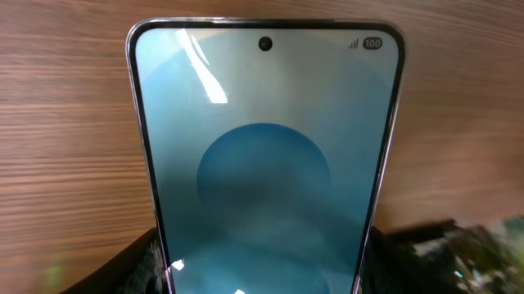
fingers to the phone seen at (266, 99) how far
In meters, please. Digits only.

0.053

